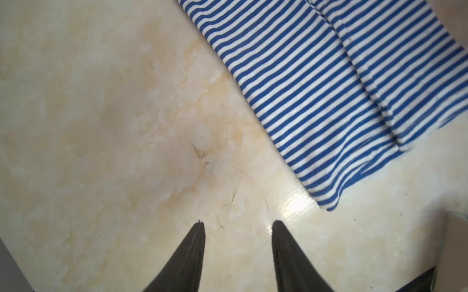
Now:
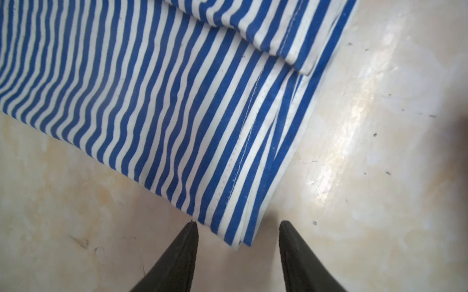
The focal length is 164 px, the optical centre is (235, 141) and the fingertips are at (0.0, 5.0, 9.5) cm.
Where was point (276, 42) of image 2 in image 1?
[400, 130]
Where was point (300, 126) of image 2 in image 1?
[378, 169]
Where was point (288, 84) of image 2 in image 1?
[386, 148]
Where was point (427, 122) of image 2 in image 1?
[429, 202]
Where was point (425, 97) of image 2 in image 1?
[434, 191]
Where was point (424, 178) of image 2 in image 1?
[414, 225]
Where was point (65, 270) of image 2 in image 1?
[172, 164]
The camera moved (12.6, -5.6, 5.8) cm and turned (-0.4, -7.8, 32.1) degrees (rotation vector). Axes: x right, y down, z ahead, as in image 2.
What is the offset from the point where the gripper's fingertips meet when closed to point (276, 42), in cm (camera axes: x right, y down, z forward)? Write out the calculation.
In image 1: (400, 130)
Lens distortion: small
Without the rotation = (400, 130) rotated by (0.4, 7.8, -32.1) degrees = (413, 21)
Disparity in x = 413 - 276 = 137 px
Pixels from centre = 413 - 235 = 178 px
Depth = (focal length * move right - pixels from centre * move ahead) / disparity = (164 * 12.6 - 178 * 5.8) / 137 = (2066.4 - 1032.4) / 137 = 1034 / 137 = 7.5 cm
Right of the camera: about 1.9 cm
Down from the camera: about -4.2 cm
Offset = (right, down, depth) - fingertips = (1.9, -4.2, 7.5) - (0.0, 5.0, 9.5) = (1.9, -9.2, -2.0) cm
Would the fingertips close on that exact spot? no
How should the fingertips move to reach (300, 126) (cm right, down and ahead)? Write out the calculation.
In image 1: (378, 169)
Lens distortion: small
Without the rotation = (378, 169) rotated by (0.4, 7.8, -32.1) degrees = (413, 73)
Disparity in x = 413 - 300 = 113 px
Pixels from centre = 413 - 235 = 178 px
Depth = (focal length * move right - pixels from centre * move ahead) / disparity = (164 * 12.6 - 178 * 5.8) / 113 = (2066.4 - 1032.4) / 113 = 1034 / 113 = 9.2 cm
Right of the camera = (x - centre x) * depth / focal length = (300 - 235) * 9.2 / 164 = 3.6 cm
Down from the camera = (y - centre y) * depth / focal length = (126 - 141) * 9.2 / 164 = -0.8 cm
Offset = (right, down, depth) - fingertips = (3.6, -0.8, 9.2) - (0.0, 5.0, 9.5) = (3.6, -5.8, -0.3) cm
Would the fingertips close on that exact spot? no
